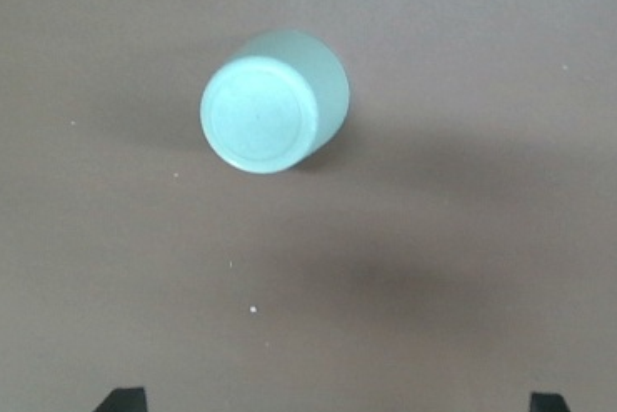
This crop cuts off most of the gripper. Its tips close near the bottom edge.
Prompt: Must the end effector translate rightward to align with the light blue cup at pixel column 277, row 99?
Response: no

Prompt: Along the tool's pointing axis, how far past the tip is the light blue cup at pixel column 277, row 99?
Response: Looks like 5.9 in.

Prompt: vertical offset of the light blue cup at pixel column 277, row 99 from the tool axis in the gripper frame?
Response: Go 3.1 in up.

